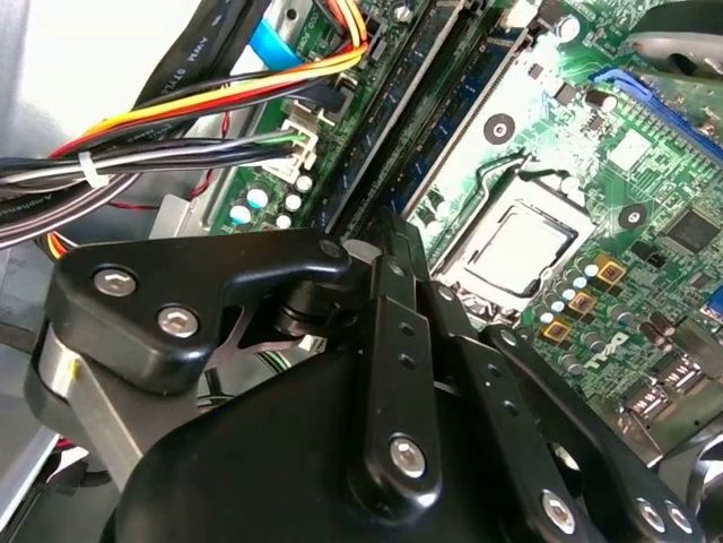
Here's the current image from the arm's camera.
> Which is closer to where the photo was taken from, the spot at pixel (293, 380) or the spot at pixel (134, 67)?
A: the spot at pixel (293, 380) B: the spot at pixel (134, 67)
A
> Please determine how far apart the spot at pixel (136, 358) and the spot at pixel (151, 424) are.
10mm
> Of the two, the spot at pixel (81, 390) and the spot at pixel (664, 319), which is closest to the camera?
A: the spot at pixel (81, 390) B: the spot at pixel (664, 319)
A
> How far into the scene is the spot at pixel (67, 268), counting from the camera?
A: 73mm B: 48mm C: 111mm D: 31mm
A
> What's the distance from my viewpoint to the spot at pixel (151, 424)?
A: 138mm B: 17mm C: 68mm D: 34mm
C
> Tell me how far into the scene the spot at pixel (136, 358) sits, measured from the camera.
A: 36mm B: 132mm C: 69mm
C
